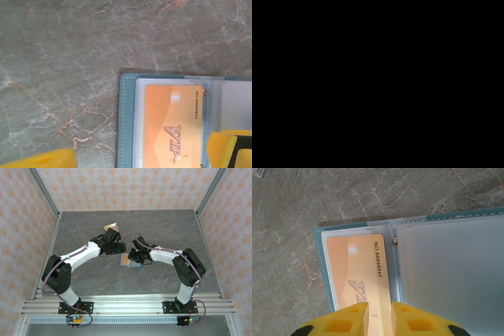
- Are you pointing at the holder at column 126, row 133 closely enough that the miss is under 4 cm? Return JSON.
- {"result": false}
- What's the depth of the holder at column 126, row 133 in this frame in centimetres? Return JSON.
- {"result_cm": 18.2}
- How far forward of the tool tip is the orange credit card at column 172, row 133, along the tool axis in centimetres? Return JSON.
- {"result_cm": 8.2}
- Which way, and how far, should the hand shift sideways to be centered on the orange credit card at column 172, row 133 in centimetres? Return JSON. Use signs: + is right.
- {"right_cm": 1.5}
